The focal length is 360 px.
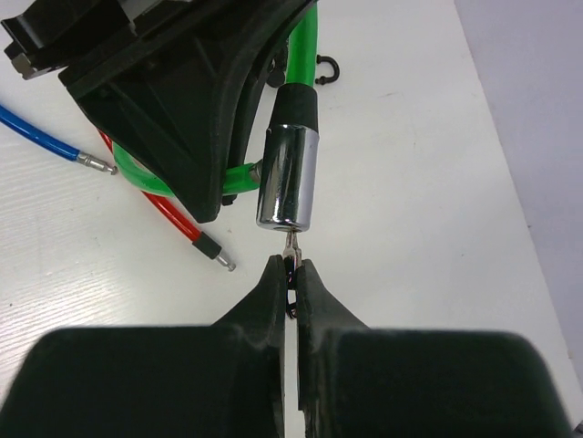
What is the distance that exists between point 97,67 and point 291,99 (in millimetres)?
69

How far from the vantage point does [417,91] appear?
0.498m

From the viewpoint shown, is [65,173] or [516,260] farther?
[516,260]

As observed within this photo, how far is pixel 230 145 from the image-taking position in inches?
6.41

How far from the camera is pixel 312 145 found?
14.0 centimetres

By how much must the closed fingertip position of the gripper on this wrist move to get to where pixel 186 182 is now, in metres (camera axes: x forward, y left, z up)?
(0.014, 0.049, 0.037)

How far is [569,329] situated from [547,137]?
310 mm

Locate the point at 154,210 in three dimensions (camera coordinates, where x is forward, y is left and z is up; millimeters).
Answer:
(340, 134, 12)

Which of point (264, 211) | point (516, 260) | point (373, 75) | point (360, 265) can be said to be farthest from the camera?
point (516, 260)

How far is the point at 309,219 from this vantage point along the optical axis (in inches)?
5.56

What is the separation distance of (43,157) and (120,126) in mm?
222

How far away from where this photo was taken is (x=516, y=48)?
0.497 m

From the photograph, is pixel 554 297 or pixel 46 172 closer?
pixel 46 172

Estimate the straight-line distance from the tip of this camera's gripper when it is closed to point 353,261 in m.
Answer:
0.287

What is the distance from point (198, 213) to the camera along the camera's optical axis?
0.178 meters

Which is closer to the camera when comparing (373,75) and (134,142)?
(134,142)

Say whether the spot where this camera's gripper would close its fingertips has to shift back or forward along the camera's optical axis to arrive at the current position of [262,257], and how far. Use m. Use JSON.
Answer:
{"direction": "forward", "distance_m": 0.231}

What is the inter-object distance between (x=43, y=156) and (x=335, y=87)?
1.053ft

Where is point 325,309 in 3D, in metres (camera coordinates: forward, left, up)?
(0.090, -0.008, -0.022)

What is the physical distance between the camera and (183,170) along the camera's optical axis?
158mm

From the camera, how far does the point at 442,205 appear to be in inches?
19.45

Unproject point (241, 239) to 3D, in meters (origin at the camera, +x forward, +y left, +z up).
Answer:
(0.373, 0.055, -0.017)

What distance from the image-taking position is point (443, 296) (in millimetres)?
478

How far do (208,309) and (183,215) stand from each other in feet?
0.312

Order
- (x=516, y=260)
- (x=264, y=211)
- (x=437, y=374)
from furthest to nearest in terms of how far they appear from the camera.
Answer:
(x=516, y=260), (x=264, y=211), (x=437, y=374)

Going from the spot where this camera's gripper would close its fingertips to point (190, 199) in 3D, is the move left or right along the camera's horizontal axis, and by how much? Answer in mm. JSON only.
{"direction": "left", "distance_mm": 49}
